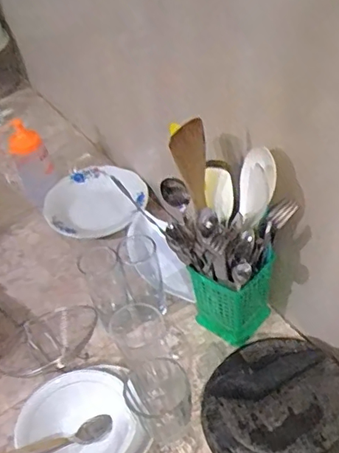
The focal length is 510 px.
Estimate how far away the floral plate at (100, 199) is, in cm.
106.4
